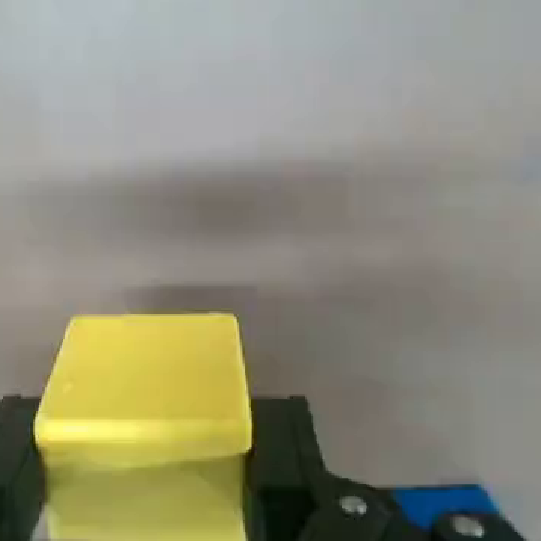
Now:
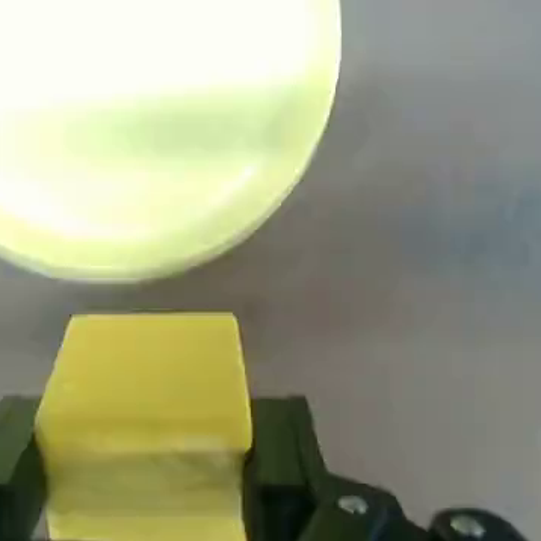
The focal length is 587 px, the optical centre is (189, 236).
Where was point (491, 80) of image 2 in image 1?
out of view
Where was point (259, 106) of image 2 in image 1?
out of view
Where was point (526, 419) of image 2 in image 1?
out of view
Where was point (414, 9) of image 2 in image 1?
out of view
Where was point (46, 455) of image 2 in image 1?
moved
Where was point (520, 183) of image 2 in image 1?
out of view
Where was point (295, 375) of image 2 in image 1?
out of view
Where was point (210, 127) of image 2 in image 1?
out of view
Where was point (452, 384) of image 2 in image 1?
out of view
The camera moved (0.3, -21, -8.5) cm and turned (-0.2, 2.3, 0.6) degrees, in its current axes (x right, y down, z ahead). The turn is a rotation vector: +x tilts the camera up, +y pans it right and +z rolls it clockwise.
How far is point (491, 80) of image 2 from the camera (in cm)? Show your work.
Match in image 1: out of view, so can't triangulate
Estimated depth ≈ 25.0 cm
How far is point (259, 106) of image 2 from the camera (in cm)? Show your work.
Match in image 1: out of view, so can't triangulate
Estimated depth ≈ 24.5 cm
